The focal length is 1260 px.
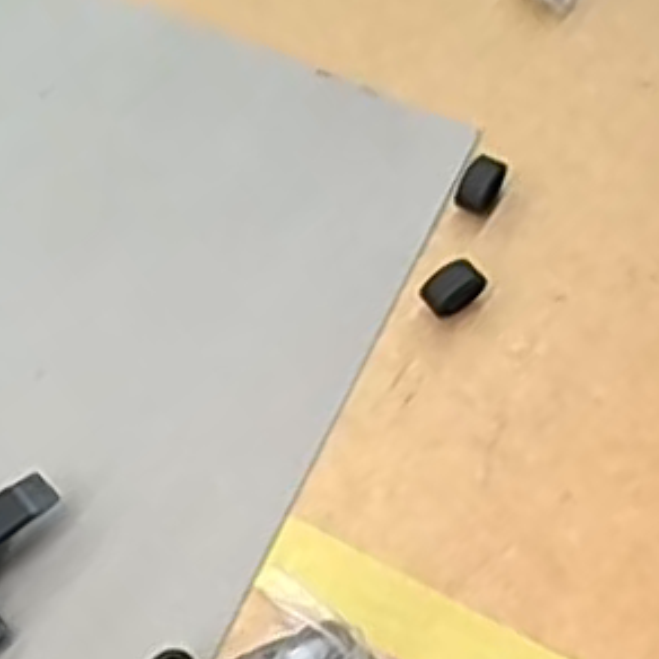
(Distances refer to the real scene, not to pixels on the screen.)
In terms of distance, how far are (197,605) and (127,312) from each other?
102 mm

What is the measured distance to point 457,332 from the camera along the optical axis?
406mm

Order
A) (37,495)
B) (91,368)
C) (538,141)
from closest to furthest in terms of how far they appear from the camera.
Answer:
(37,495), (91,368), (538,141)

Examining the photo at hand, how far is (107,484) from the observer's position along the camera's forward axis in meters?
0.380

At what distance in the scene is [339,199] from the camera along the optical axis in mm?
433

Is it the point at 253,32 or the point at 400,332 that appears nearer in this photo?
the point at 400,332

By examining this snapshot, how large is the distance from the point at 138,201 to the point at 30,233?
37 mm

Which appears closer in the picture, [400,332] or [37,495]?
[37,495]

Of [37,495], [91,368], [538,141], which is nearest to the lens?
[37,495]

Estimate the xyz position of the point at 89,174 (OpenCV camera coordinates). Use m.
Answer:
(-0.082, -0.053, 0.442)

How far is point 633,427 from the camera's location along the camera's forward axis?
15.16 inches

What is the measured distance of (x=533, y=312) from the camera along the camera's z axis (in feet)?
1.340

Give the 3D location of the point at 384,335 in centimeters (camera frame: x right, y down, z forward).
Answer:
(1.8, 0.2, 40.8)

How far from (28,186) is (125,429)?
103 mm

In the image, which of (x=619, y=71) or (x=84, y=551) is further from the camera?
(x=619, y=71)

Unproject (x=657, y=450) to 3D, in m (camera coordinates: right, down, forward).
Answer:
(0.100, 0.037, 0.381)

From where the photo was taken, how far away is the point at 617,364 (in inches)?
15.57

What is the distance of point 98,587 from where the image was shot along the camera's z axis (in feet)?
1.207

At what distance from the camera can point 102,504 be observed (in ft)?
1.239

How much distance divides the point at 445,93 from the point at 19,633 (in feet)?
0.778

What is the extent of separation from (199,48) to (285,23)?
0.036 m

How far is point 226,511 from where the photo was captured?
37.7 centimetres

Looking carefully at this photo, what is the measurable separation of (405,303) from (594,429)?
7.5 centimetres
